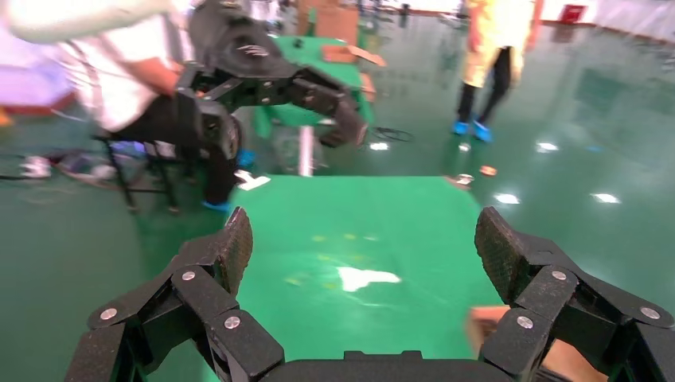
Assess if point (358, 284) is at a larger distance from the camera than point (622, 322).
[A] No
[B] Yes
B

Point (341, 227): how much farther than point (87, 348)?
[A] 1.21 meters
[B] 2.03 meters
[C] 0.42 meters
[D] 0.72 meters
D

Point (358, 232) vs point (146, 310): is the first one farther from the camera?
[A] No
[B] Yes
B

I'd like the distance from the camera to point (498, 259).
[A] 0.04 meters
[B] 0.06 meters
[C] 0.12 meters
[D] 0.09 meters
C

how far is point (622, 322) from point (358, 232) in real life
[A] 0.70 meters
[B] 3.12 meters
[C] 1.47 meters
A

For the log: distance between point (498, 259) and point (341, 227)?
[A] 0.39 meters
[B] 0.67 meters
B

